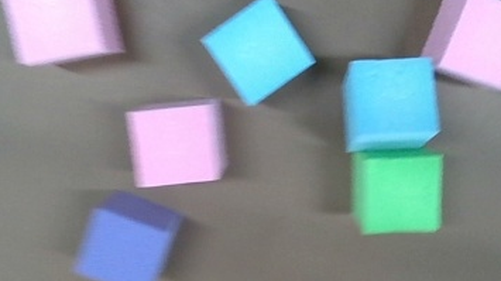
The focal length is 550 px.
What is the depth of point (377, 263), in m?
0.513
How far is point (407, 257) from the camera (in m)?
0.512
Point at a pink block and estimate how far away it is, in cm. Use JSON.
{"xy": [481, 43], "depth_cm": 40.9}
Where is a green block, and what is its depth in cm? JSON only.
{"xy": [397, 185], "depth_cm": 43.0}
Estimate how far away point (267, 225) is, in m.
0.503
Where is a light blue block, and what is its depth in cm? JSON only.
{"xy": [390, 93], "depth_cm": 41.5}
